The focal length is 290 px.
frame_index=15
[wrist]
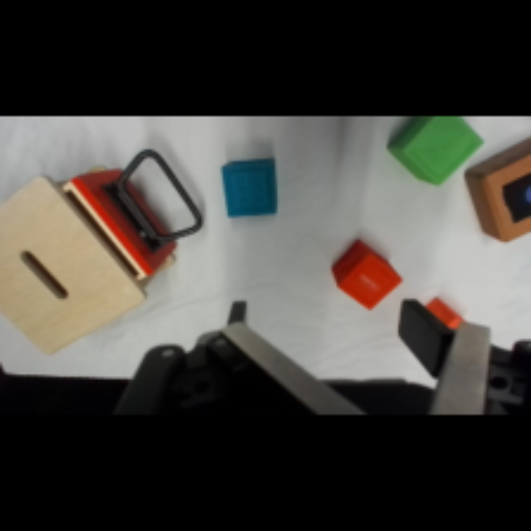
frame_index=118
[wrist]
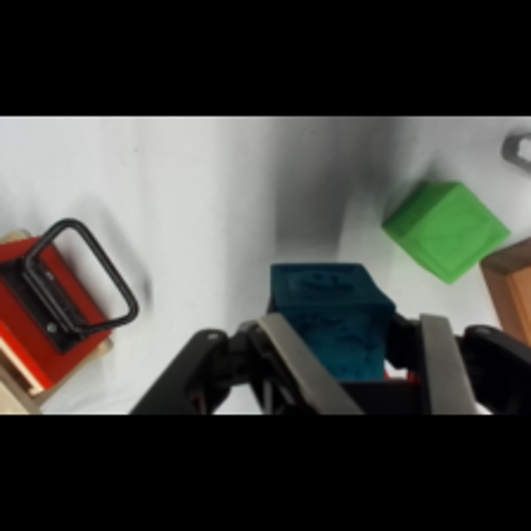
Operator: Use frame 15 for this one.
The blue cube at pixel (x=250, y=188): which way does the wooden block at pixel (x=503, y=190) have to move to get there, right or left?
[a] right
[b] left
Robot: [b]
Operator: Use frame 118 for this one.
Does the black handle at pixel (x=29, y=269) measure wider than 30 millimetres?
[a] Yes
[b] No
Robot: [a]
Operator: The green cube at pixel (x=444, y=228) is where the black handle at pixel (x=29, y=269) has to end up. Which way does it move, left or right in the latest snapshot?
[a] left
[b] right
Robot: [b]
